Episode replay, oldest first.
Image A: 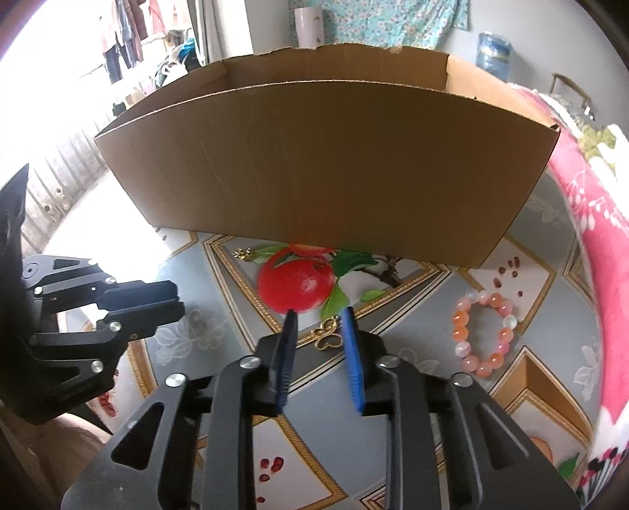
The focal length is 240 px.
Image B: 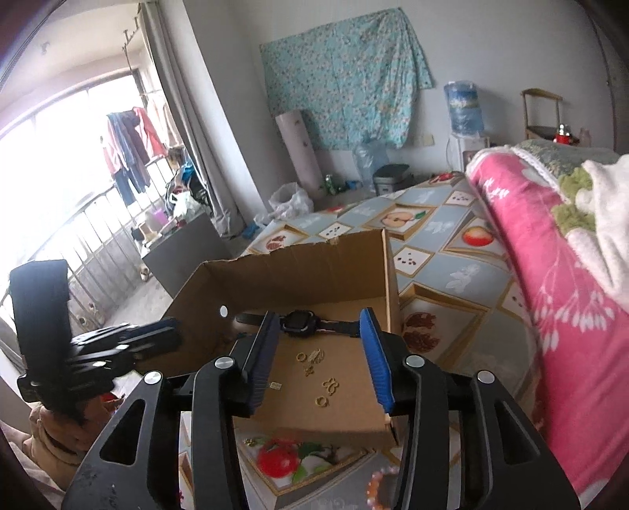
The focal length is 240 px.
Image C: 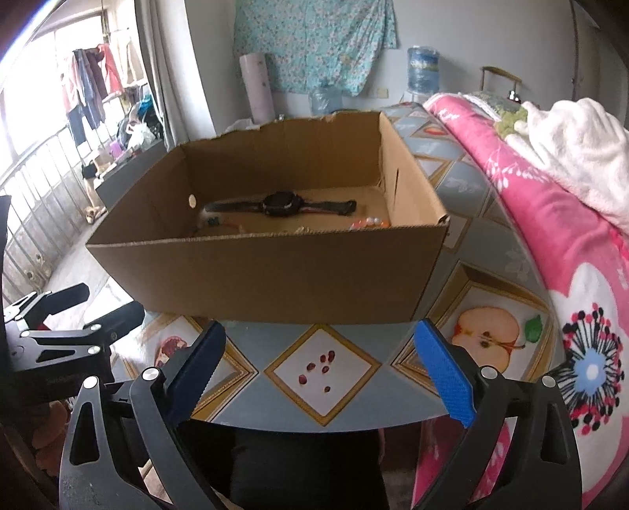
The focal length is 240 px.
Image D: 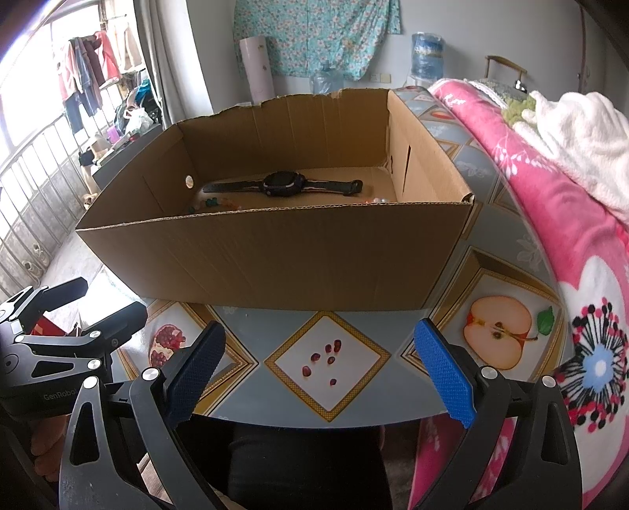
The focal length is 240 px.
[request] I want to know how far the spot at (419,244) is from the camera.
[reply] approximately 0.114 m
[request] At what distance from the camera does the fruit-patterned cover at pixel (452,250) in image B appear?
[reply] approximately 0.338 m
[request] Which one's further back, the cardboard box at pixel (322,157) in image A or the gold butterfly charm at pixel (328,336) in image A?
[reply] the gold butterfly charm
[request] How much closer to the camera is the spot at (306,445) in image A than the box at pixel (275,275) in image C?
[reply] 0.049 m
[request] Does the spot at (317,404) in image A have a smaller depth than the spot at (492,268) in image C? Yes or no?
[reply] yes
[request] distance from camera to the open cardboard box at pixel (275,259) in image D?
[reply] approximately 0.130 m
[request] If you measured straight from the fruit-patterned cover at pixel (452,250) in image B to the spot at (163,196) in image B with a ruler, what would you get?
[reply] approximately 2.719 m
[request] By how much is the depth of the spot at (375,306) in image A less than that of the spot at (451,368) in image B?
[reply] 0.072 m
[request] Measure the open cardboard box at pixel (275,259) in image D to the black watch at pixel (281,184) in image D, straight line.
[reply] approximately 0.168 m
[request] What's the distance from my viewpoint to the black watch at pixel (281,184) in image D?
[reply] approximately 0.272 m
